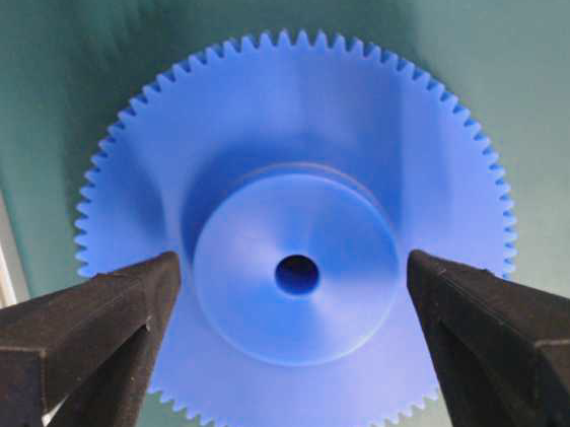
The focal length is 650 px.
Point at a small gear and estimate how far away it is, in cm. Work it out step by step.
Pixel: (295, 259)
Edges: (185, 407), (396, 57)
Size in pixels = sqrt((396 - 185)^2 + (407 - 57)^2) = 409 px
Physical size: about 12.5 cm
Distance from the camera = focal length * physical size / size in pixels = 650 * 12.5 / 409 = 19.9 cm
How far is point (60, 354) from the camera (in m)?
0.103
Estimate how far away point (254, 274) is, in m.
0.180
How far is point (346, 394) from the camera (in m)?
0.206
